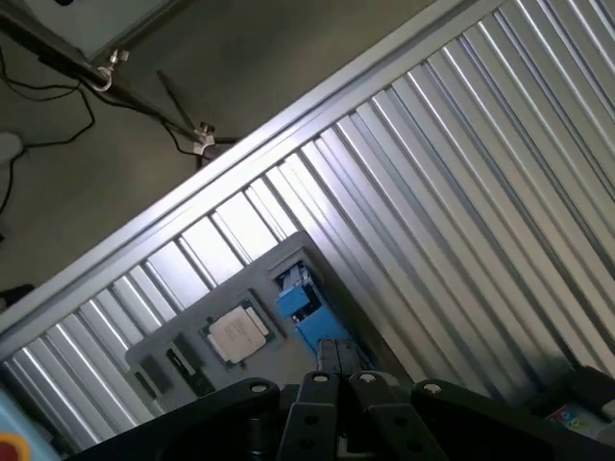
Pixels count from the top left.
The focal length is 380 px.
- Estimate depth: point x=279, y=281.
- approx. 0.314 meters
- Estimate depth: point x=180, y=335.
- approx. 0.342 meters
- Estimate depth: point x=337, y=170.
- approx. 0.349 meters
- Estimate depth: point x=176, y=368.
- approx. 0.320 meters
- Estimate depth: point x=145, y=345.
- approx. 0.350 meters
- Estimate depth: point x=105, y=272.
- approx. 0.350 meters
